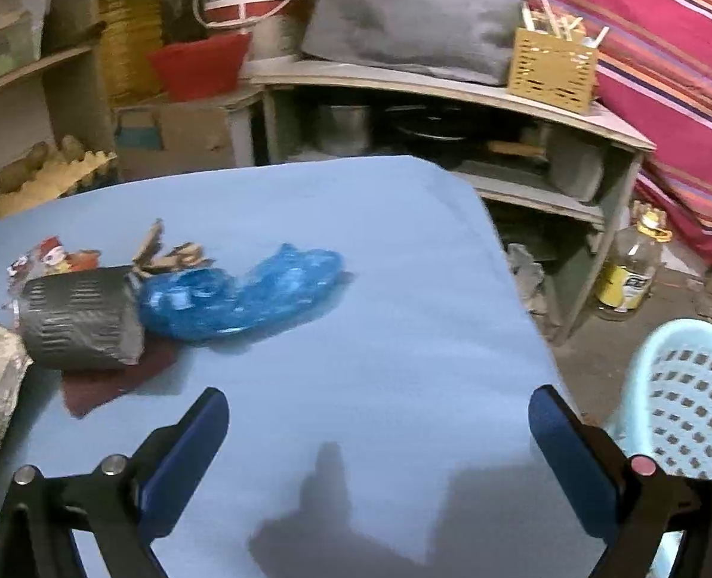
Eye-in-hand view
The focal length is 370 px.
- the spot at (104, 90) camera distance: 0.565 meters.
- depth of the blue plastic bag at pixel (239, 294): 0.208 meters.
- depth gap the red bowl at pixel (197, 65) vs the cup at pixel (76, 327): 0.425 meters.
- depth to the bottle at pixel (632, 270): 0.789 meters.
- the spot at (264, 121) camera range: 0.694 meters.
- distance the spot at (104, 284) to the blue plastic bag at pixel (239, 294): 0.082 meters.
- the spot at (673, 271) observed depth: 1.021 meters.
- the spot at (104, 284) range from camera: 0.171 meters.
